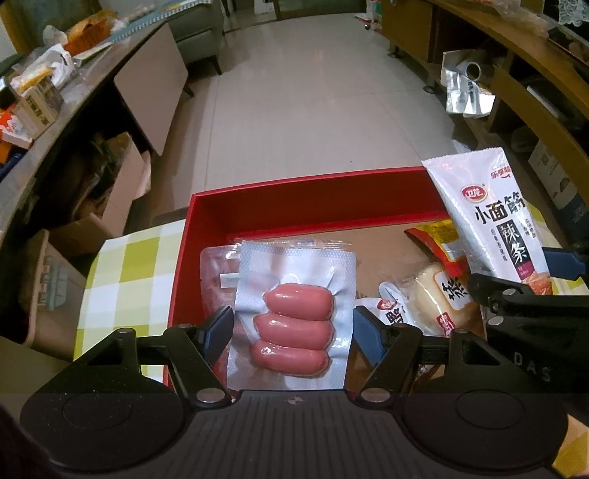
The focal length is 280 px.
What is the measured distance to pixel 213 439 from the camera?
0.142 feet

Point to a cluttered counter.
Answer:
[41,107]

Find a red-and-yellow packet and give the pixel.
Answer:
(433, 238)

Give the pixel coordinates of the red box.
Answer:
[306, 184]

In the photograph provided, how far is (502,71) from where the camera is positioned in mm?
374

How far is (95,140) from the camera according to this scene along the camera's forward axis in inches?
19.74

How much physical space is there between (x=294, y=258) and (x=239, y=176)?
63.4 cm

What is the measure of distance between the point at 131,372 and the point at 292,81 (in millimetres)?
1140

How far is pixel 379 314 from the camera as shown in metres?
0.206

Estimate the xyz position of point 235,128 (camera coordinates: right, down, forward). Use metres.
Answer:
(-0.196, -0.367, 0.862)

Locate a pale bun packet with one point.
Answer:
[438, 298]

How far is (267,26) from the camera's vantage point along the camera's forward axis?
1.566m

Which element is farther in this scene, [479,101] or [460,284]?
[479,101]

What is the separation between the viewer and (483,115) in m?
0.539

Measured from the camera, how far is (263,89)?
0.982 metres

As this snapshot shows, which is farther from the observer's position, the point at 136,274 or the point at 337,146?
the point at 337,146

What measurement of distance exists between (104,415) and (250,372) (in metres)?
0.106

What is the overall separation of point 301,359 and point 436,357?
0.071 m

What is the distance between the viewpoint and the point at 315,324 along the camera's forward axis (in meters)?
0.139

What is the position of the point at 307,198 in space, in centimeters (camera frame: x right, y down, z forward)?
(1.1, -3.7, 24.9)

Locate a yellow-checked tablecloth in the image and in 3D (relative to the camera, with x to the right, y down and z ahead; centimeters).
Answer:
(127, 265), at (-20.6, 3.0, 29.9)
